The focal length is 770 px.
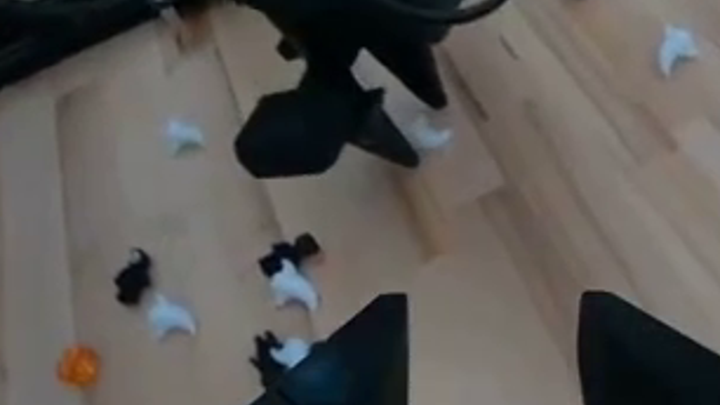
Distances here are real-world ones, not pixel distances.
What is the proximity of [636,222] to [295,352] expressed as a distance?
197 mm

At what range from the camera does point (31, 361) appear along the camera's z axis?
47.3cm

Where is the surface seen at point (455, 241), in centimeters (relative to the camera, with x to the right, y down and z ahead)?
(5.5, 2.2, 43.5)

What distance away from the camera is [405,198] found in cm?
46.2

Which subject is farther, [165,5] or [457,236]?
[165,5]

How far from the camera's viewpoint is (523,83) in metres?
0.488

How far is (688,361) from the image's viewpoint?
0.263 ft

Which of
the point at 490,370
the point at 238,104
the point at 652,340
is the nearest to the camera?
the point at 652,340

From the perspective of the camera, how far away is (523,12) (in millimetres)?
526

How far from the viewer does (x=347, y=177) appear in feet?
1.594

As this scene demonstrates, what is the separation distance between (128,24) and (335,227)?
11.74 inches

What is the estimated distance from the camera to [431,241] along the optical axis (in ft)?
1.443

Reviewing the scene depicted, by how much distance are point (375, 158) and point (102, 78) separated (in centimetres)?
25.7

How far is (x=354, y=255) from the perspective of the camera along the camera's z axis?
450 millimetres

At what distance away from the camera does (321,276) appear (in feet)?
1.469

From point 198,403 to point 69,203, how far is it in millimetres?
197

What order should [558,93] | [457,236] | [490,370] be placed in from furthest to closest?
[558,93] → [457,236] → [490,370]

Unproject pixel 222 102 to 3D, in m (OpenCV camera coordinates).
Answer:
(-0.097, -0.072, 0.559)

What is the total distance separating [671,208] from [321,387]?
37.4 cm

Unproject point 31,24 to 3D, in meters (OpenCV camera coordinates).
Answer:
(-0.258, -0.140, 0.624)

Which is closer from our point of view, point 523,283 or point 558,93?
point 523,283

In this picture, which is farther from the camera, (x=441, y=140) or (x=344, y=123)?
(x=441, y=140)

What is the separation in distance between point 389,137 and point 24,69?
13.99 inches
